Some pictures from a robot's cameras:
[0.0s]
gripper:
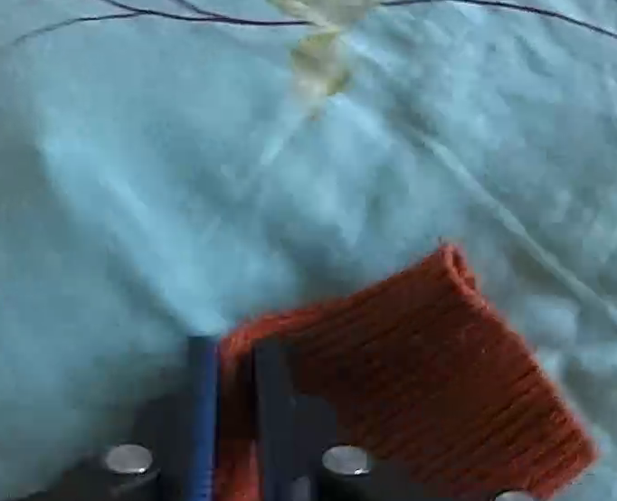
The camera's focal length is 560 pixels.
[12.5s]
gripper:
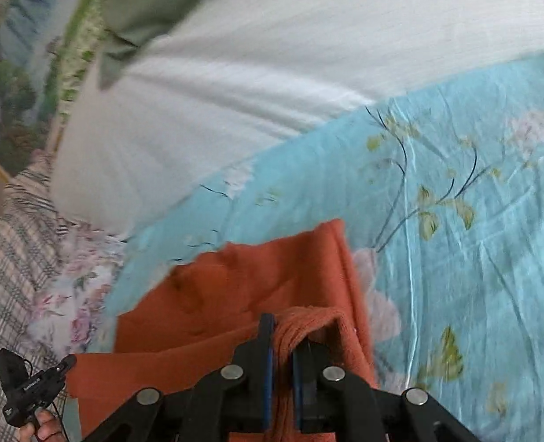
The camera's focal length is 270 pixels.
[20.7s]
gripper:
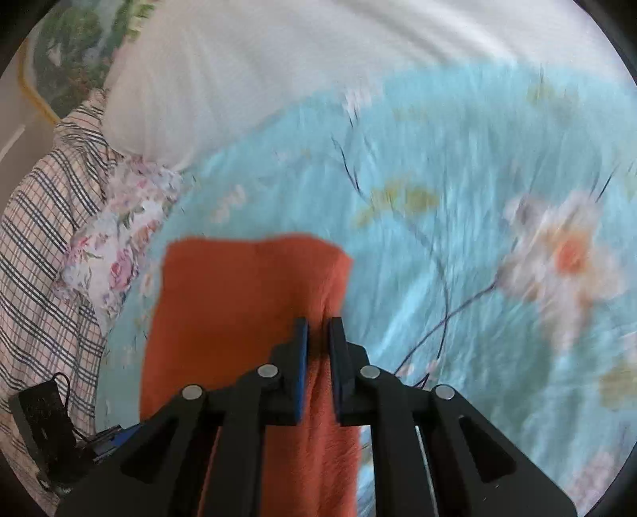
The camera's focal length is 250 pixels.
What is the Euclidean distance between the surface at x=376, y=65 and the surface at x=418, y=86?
6.5 cm.
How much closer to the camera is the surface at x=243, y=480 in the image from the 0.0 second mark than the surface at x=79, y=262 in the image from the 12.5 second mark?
53.0 cm.
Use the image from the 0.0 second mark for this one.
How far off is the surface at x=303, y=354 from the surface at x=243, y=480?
3.1 cm.
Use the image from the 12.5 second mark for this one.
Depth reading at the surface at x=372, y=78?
31.0 cm.
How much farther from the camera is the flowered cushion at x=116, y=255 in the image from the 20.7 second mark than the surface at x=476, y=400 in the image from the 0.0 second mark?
32.2 cm.
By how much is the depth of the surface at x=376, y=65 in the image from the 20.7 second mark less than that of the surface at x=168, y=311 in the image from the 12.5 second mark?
10.9 cm.
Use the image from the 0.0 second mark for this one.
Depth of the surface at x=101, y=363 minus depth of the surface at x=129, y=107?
-2.3 cm.
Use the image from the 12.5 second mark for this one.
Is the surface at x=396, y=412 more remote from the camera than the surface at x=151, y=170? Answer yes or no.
No.
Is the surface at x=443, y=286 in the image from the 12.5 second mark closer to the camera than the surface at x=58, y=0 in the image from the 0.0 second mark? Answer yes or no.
Yes.
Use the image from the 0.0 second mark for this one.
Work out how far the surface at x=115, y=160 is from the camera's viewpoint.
14.7 cm.
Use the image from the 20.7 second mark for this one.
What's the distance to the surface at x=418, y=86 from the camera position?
22.5 cm.
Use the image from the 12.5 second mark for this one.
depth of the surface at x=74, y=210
64.8 cm.
